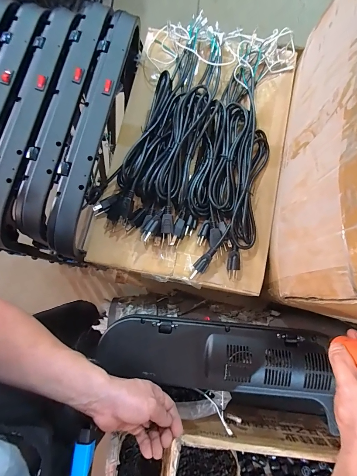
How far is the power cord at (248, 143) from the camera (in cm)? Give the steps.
Edges: (242, 45), (239, 269)
Real size: about 43.1 cm
Apparent size = sqrt((242 - 239)^2 + (269 - 45)^2) = 224 px
Focal length: about 260 px
Distance = focal length * real size / apparent size = 260 * 43.1 / 224 = 50.0 cm
